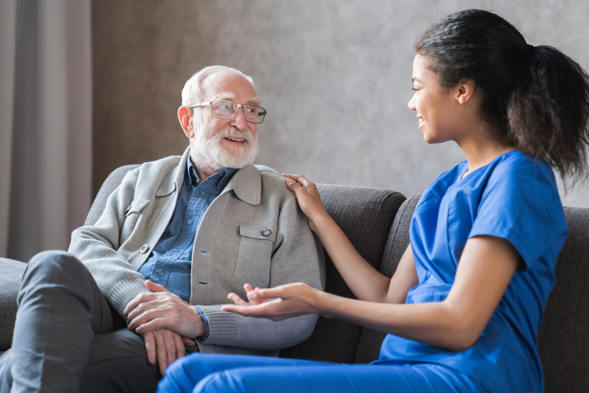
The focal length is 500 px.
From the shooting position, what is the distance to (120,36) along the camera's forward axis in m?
3.45

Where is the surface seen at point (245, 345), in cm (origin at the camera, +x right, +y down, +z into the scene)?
(-14, 41, 138)

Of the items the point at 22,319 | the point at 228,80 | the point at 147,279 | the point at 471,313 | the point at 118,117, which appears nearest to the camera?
the point at 471,313

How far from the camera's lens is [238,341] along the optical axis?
1.36 meters

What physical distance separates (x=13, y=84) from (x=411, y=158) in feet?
7.47

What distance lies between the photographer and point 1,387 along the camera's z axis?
1.09 metres

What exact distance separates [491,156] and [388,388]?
1.84ft

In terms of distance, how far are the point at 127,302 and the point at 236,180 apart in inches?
21.0

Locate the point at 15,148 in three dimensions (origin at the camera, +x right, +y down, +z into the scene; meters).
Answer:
(-1.67, -0.29, 3.00)

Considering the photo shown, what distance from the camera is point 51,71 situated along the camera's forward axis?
2.99 m

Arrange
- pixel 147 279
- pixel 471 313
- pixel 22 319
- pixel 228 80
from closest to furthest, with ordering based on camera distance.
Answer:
pixel 471 313 → pixel 22 319 → pixel 147 279 → pixel 228 80

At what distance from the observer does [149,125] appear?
3.38 metres

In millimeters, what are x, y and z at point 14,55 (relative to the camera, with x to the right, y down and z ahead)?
(-1614, -815, 2895)

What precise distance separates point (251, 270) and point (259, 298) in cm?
52

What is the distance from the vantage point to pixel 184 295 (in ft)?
4.92

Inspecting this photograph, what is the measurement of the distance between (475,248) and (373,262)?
643 millimetres

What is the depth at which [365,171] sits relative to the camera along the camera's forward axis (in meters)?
2.54

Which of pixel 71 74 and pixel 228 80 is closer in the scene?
pixel 228 80

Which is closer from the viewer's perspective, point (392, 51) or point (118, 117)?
point (392, 51)

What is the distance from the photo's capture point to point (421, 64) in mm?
1196

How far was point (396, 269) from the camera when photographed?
1.38 metres

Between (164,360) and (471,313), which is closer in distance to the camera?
(471,313)

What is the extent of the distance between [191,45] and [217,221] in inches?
76.9
